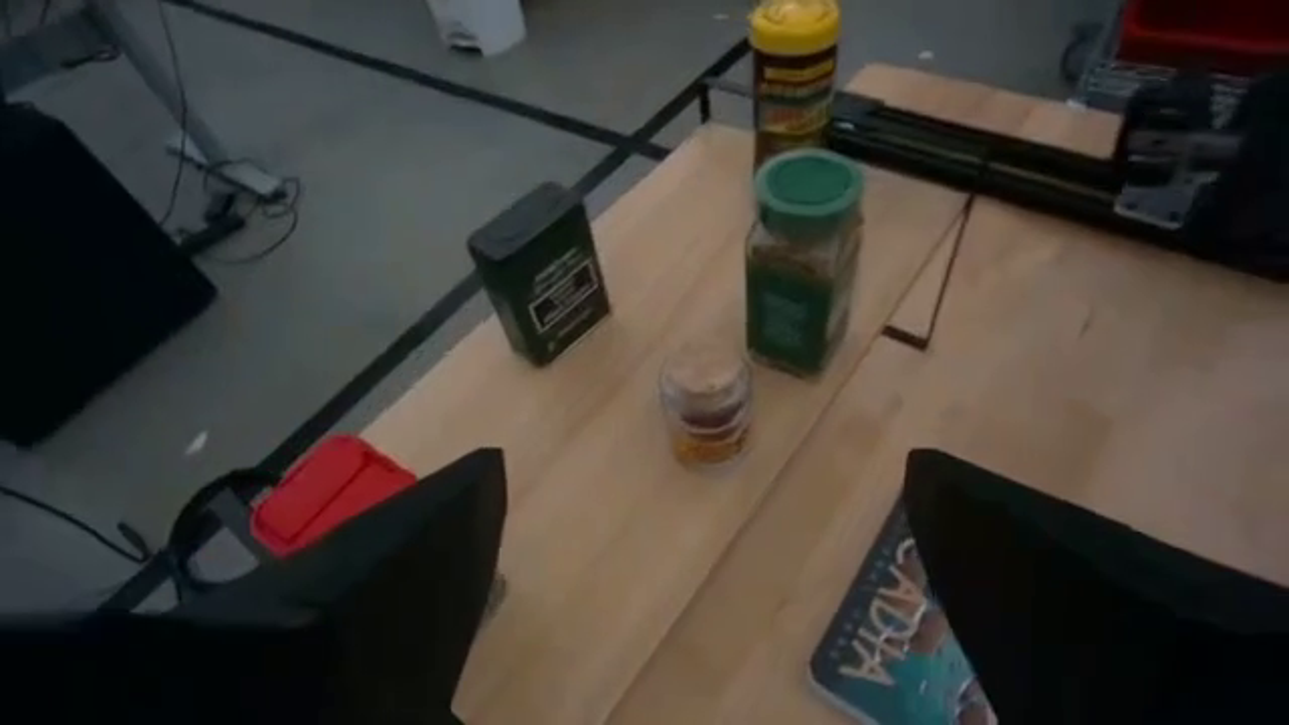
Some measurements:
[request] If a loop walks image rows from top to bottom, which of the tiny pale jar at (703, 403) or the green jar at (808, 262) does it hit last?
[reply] the tiny pale jar
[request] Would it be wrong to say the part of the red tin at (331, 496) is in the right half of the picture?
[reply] yes
